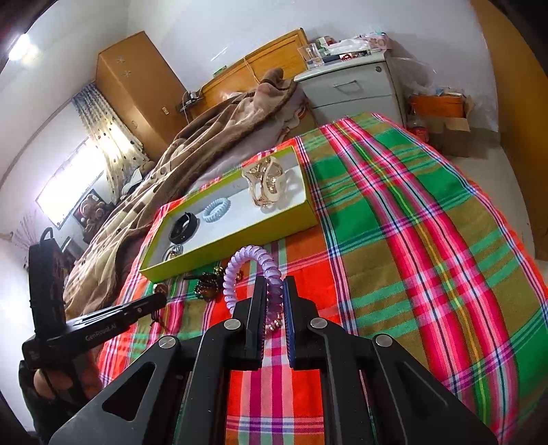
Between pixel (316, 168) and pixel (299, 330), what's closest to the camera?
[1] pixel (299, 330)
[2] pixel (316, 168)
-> [1]
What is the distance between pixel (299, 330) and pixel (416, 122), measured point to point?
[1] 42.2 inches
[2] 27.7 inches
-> [1]
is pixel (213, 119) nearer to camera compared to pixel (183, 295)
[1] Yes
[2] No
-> [2]
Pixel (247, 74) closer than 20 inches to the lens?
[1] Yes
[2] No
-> [2]
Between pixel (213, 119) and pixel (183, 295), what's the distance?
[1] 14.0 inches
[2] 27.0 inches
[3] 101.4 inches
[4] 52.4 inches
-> [4]
